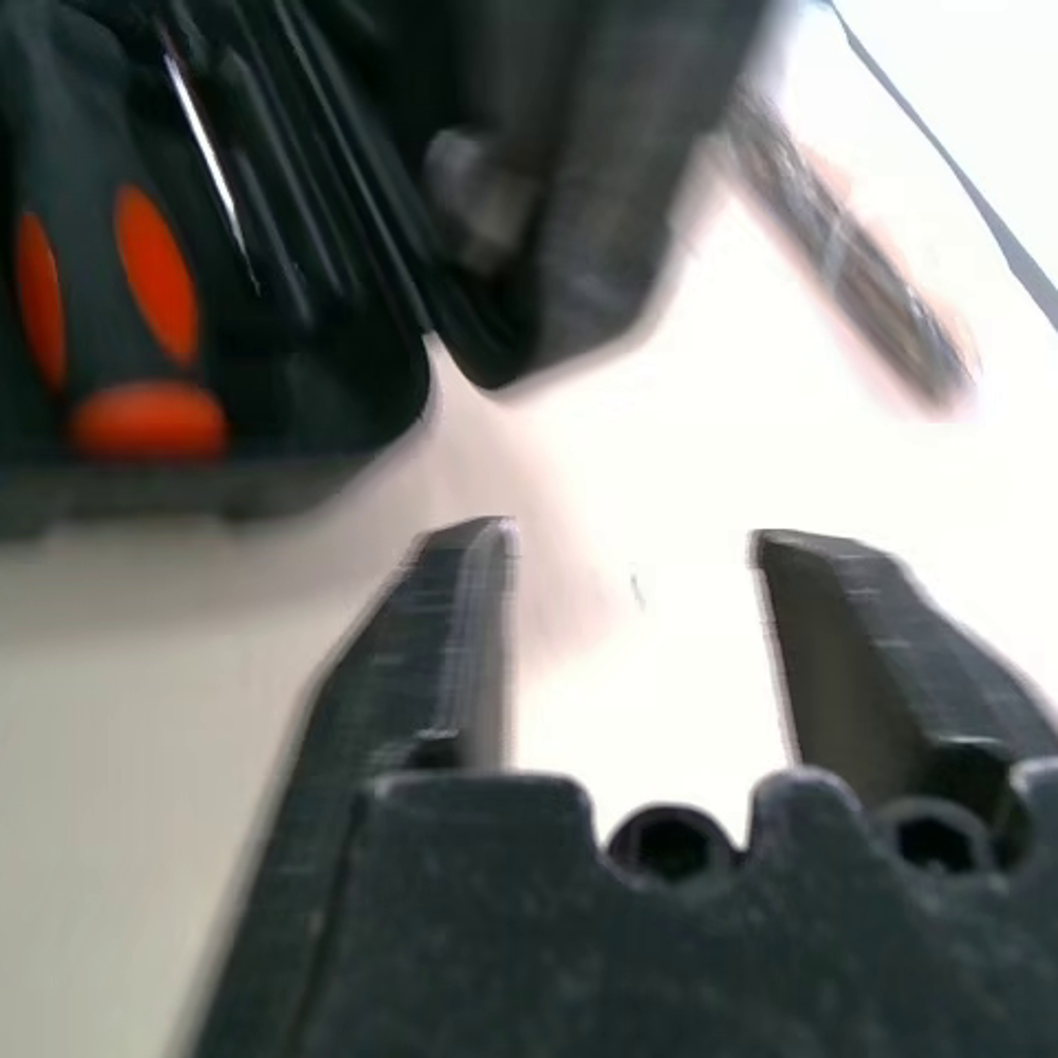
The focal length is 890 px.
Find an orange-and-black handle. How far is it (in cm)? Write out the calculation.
Pixel: (109, 298)
Edge pixels: (14, 250), (165, 216)
Size in pixels = √((165 - 14)² + (250 - 216)²) = 155 px
Physical size ≈ 2.5 cm
Distance from the camera = focal length × physical size / size in pixels = 890 × 2.5 / 155 = 14.4 cm
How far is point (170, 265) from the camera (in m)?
0.150
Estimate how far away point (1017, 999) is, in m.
0.048
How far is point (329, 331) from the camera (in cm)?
16.1
